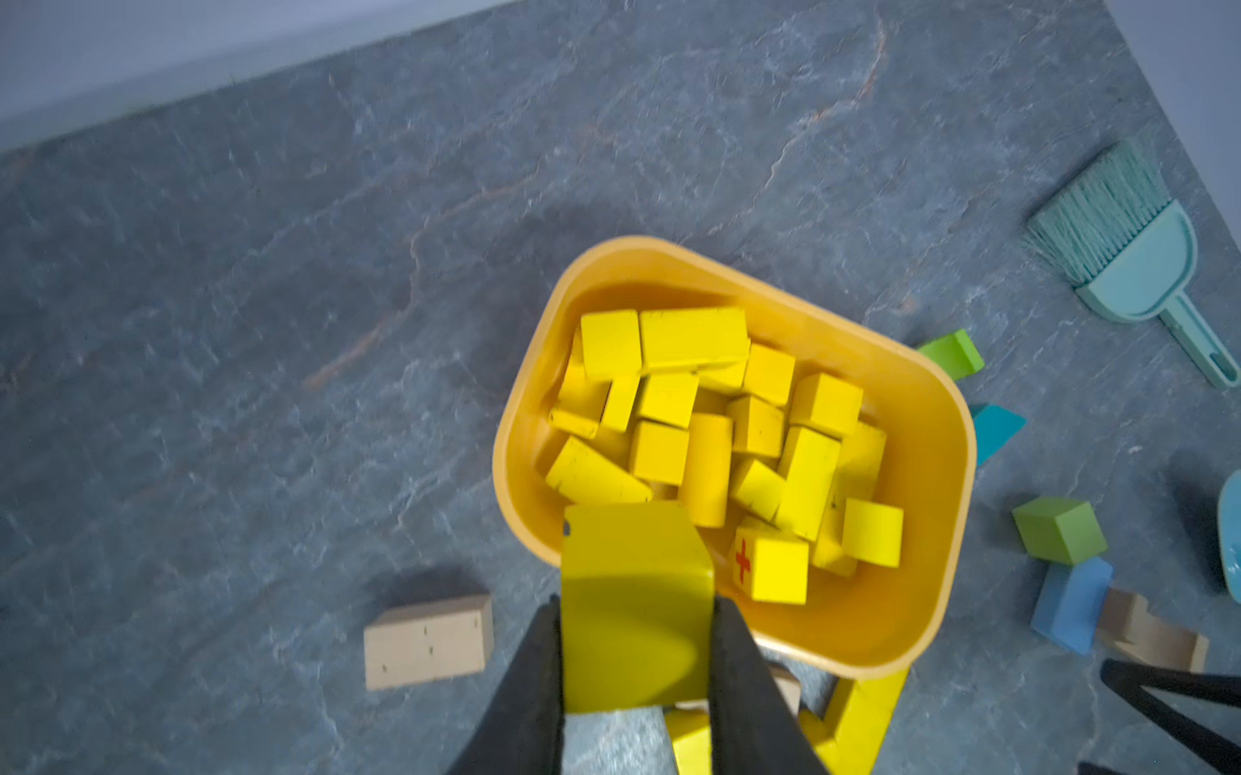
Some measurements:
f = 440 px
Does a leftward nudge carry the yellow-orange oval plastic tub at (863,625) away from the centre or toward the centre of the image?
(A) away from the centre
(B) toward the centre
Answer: (B)
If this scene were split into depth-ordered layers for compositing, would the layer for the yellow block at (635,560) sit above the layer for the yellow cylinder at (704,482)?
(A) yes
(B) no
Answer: (A)
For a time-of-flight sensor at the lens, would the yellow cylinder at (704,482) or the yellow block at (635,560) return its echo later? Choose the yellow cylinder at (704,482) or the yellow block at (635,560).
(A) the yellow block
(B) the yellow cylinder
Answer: (B)
